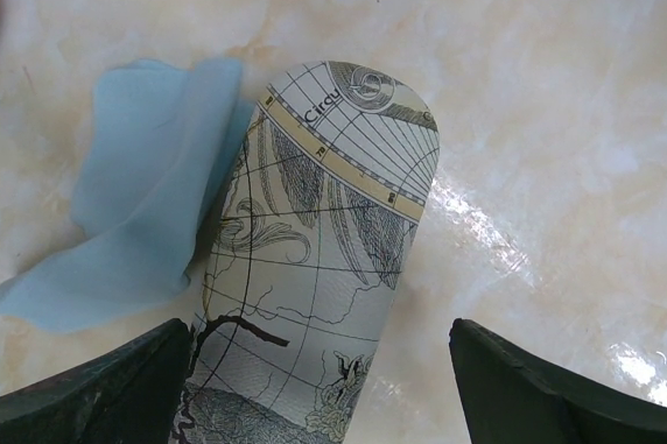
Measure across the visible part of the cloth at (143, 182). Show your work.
Real size ≈ 10.5 cm
Edges: (69, 331), (203, 62)
Apparent size = √((203 − 69)² + (331 − 62)²) = 301 px
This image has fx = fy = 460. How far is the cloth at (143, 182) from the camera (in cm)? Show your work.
Distance from the camera = focal length × real size ÷ apparent size = 460 × 10.5 ÷ 301 = 16.0 cm
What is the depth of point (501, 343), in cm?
11.9
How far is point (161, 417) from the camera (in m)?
0.122
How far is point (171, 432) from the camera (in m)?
0.143
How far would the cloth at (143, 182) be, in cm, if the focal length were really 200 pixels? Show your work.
Distance from the camera = focal length × real size ÷ apparent size = 200 × 10.5 ÷ 301 = 7.0 cm
